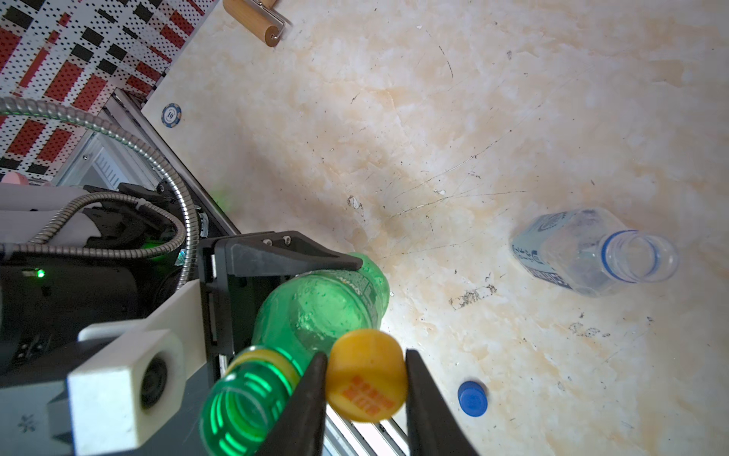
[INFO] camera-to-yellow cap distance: 0.081 m
